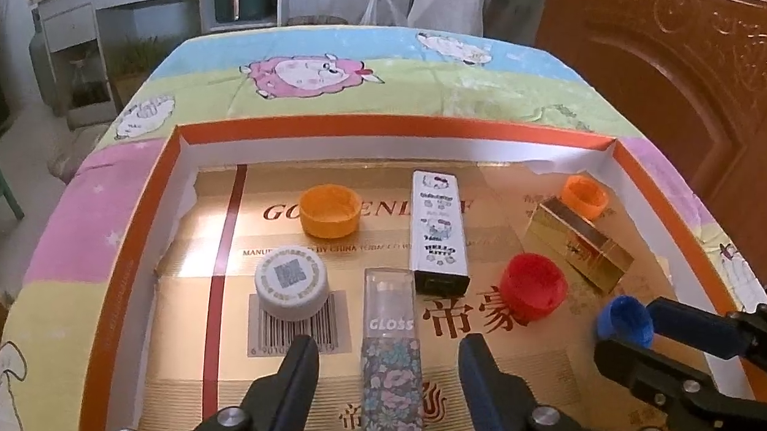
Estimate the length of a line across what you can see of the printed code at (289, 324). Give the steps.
Actual size ~ 4.1 cm
Edges: (248, 326), (347, 322)
Apparent size = sqrt((347 - 248)**2 + (326 - 322)**2) = 99 px
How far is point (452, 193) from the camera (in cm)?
19.5
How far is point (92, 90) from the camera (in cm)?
126.9
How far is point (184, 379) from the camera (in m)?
0.123
